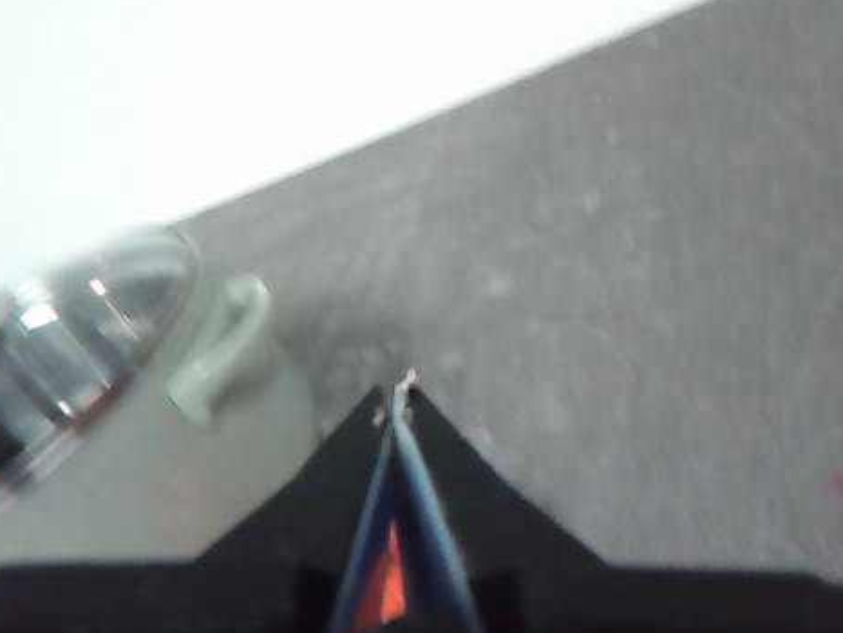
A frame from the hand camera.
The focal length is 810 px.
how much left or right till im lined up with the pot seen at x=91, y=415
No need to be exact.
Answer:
Left by 12 centimeters
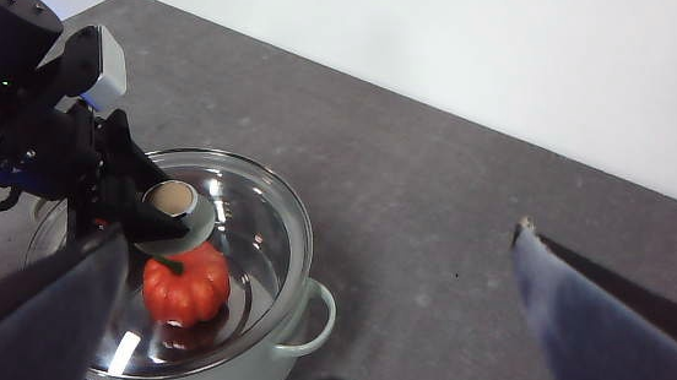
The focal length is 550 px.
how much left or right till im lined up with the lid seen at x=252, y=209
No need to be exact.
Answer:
Left by 7 centimeters
